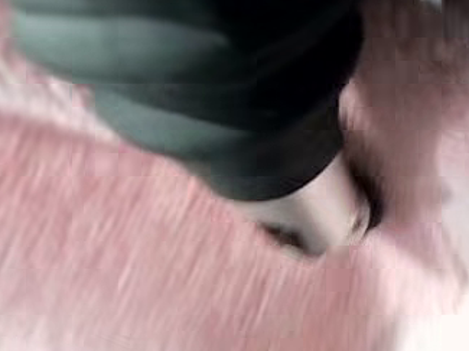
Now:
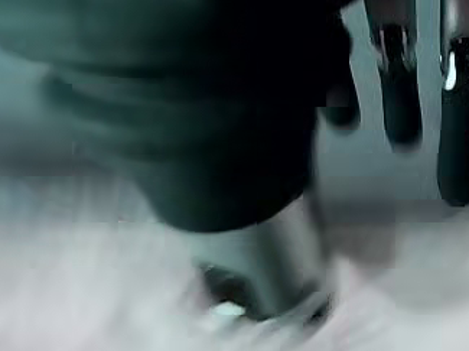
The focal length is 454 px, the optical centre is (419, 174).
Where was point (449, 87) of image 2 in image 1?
moved
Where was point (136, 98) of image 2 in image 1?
on the gripper
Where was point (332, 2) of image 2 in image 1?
on the gripper
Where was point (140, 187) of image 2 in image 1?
on the gripper
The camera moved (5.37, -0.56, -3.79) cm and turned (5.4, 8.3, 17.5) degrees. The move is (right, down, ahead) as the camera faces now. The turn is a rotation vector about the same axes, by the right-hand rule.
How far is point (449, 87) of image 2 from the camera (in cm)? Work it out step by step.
Same point in image 1: it moved, so can't triangulate
Depth ≈ 12.5 cm
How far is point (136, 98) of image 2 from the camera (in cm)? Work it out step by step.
Same point in image 1: it moves with the camera, so can't triangulate
Depth ≈ 8.0 cm
